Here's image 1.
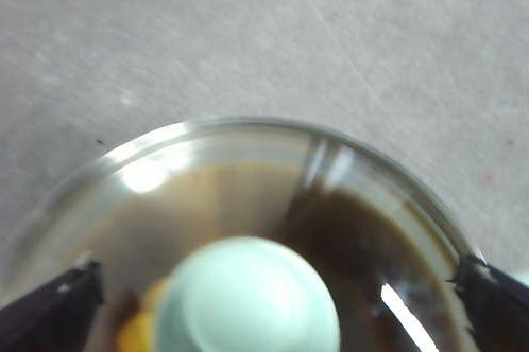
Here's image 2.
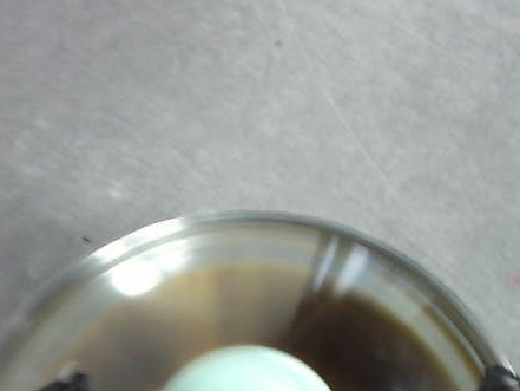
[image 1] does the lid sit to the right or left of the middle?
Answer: right
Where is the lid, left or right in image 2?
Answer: right
